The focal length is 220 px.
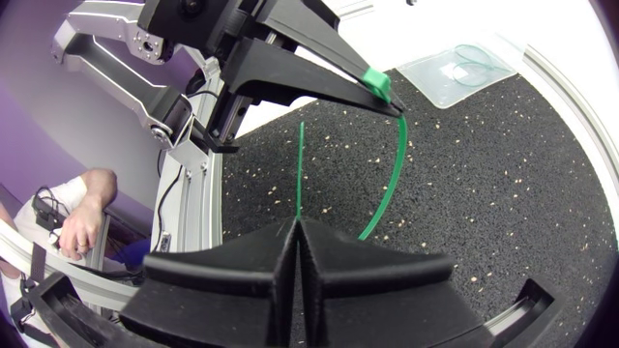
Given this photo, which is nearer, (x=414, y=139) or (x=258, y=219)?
(x=414, y=139)

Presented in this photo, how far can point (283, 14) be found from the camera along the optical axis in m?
0.086

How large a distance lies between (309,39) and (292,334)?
26.4 centimetres

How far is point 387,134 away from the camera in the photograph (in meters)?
0.281

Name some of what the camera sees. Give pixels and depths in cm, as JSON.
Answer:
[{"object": "bin", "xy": [464, 67], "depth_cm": 27.9}]

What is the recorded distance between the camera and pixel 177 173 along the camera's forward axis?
460 millimetres

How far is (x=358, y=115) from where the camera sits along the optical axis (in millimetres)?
320

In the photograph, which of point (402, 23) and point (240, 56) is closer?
point (240, 56)

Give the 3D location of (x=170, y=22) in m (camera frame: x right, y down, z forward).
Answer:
(-0.068, -0.074, 0.083)

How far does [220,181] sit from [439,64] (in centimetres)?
44.2

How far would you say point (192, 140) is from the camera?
35.1 cm

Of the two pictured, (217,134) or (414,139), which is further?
(414,139)

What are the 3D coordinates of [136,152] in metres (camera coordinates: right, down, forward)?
(-1.147, -0.076, 1.233)

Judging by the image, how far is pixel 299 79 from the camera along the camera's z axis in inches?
3.61

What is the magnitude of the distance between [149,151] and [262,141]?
4.702ft

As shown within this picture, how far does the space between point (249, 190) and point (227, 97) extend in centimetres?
21.3

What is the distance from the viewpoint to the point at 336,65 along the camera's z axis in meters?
0.086

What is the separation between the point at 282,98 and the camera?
0.439ft
